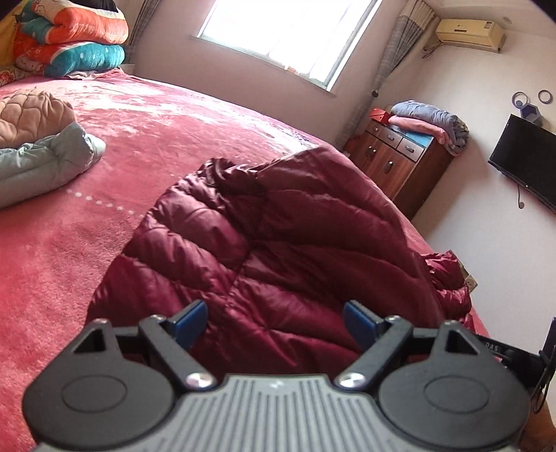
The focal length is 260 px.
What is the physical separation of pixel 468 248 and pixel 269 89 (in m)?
2.021

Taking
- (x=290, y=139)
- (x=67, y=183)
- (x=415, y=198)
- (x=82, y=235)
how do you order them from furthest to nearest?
(x=415, y=198) > (x=290, y=139) > (x=67, y=183) > (x=82, y=235)

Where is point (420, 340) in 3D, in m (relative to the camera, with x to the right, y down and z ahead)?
(0.055, 0.036, 0.081)

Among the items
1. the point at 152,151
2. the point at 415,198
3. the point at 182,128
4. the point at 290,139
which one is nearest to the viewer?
the point at 152,151

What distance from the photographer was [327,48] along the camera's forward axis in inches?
73.55

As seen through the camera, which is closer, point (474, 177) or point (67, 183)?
point (67, 183)

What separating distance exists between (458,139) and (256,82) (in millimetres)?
1697

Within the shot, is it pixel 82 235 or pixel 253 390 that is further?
pixel 82 235

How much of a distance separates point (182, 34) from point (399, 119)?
192.2 cm

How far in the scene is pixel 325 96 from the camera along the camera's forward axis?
6.891 feet

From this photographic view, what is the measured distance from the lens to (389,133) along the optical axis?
182.1 cm

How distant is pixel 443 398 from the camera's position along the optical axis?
44 millimetres

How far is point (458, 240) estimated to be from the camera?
139.1 centimetres

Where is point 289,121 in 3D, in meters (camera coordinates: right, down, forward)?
(0.136, -1.140, 2.212)

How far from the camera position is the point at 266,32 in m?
1.724

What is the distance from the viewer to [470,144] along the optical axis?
135.5 centimetres

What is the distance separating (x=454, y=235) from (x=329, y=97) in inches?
64.27

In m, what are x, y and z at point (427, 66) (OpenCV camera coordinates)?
(1.509, -1.753, 1.760)

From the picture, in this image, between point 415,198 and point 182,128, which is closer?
point 182,128

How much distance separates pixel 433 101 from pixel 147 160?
92.72 inches

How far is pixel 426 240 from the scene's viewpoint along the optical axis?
163.8 cm

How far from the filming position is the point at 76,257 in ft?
0.674

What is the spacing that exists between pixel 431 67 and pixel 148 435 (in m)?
2.868
